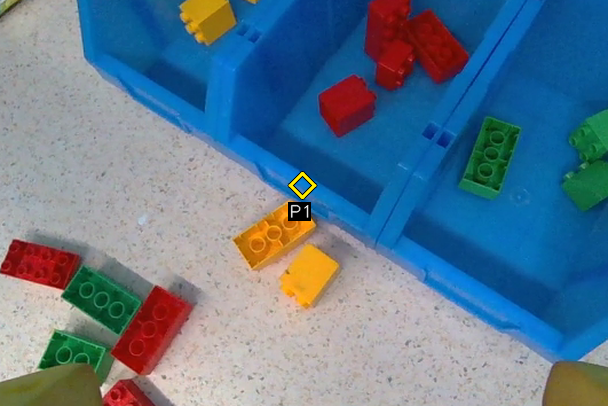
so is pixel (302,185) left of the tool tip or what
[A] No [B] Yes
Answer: [B]
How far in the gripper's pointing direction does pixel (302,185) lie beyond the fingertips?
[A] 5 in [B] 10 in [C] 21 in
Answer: [B]
